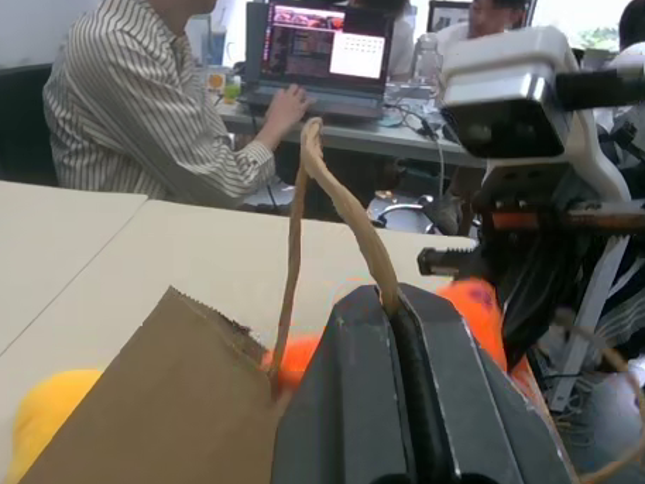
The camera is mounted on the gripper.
depth separation point column 417, row 295 to point column 65, row 319 - 40.9cm
distance from camera to point column 65, row 91 - 93.5cm
point column 284, row 432 depth estimate - 6.5cm
point column 312, row 395 z-depth - 6.9cm
point column 65, row 319 → point column 247, row 154 length - 60.8cm
